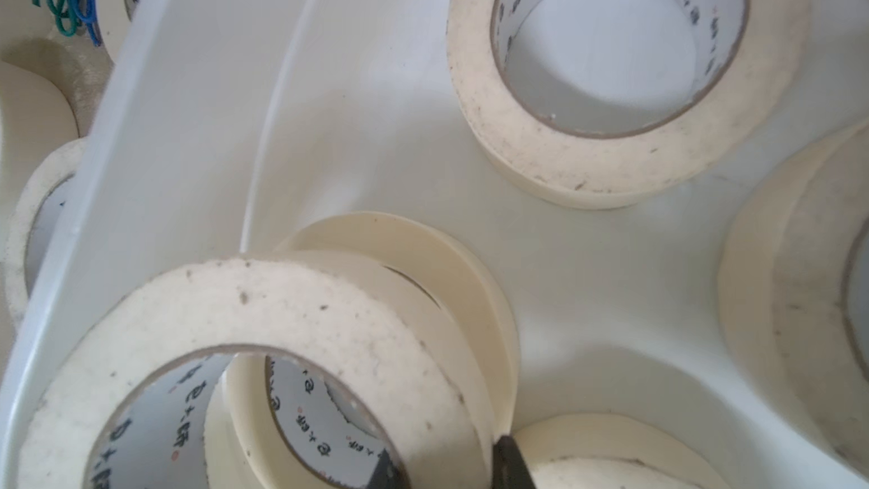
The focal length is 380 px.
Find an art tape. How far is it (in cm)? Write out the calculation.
Pixel: (43, 195)
Opposite edges: (6, 297), (62, 145)
Apparent size = √((62 − 6)² + (297 − 145)²) = 162 px
Actual size ≈ 8.0 cm
Distance = focal length × actual size / apparent size = 380 × 8.0 / 162 = 18.8 cm
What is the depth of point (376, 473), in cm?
8.2
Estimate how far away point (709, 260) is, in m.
0.15
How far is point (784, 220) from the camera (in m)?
0.11
